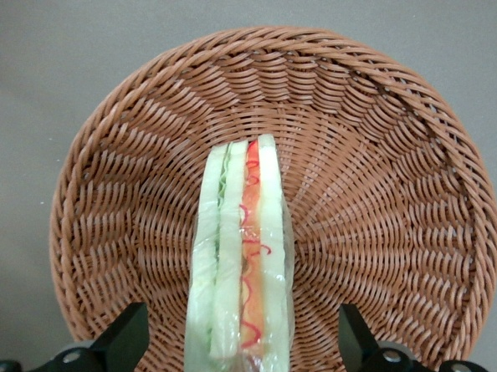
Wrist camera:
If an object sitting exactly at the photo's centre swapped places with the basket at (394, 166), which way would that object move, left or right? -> Right
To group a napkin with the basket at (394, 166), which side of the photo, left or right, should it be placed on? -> Right
